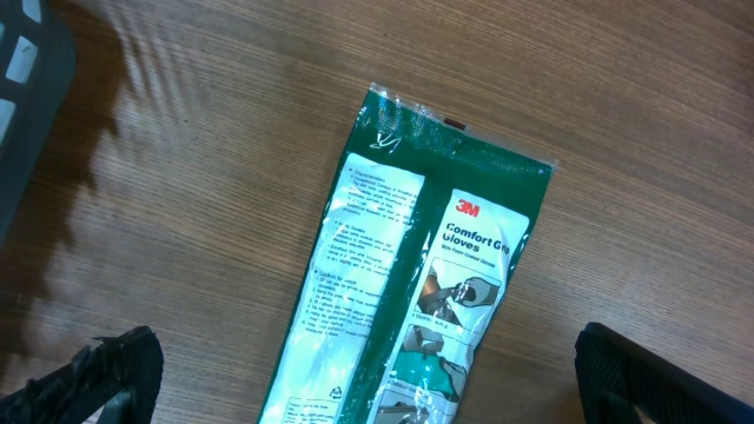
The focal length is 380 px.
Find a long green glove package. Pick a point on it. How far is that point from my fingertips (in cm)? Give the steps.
Where the fingertips would meet: pixel (373, 347), depth ≈ 9.5 cm
Long green glove package: pixel (432, 205), depth ≈ 24.7 cm
Forward = object depth - fingertip depth = 24.7 - 9.5 = 15.2 cm
Right of the fingertips ≈ 3.7 cm
Down from the fingertips ≈ -3.8 cm
Total distance = √(forward² + right² + down²) = √(15.2² + 3.7² + (-3.8)²) = 16.1 cm
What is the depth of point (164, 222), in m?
0.241
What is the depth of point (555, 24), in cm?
27.2
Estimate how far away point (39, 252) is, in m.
0.232
